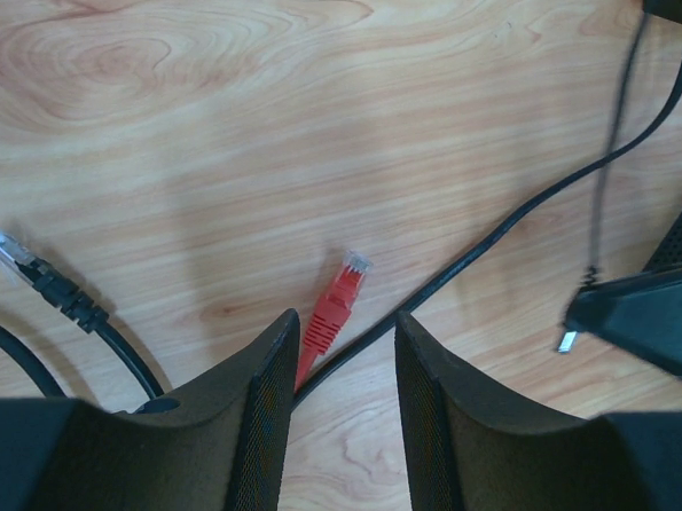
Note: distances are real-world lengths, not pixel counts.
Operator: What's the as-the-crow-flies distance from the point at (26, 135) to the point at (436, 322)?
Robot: 18 cm
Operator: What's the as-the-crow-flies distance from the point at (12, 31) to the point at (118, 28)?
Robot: 4 cm
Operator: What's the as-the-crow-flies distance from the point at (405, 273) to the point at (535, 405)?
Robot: 12 cm
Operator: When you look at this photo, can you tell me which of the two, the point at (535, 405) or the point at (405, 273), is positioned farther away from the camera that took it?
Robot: The point at (405, 273)
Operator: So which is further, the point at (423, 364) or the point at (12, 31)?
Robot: The point at (12, 31)
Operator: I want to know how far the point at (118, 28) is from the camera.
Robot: 17 cm
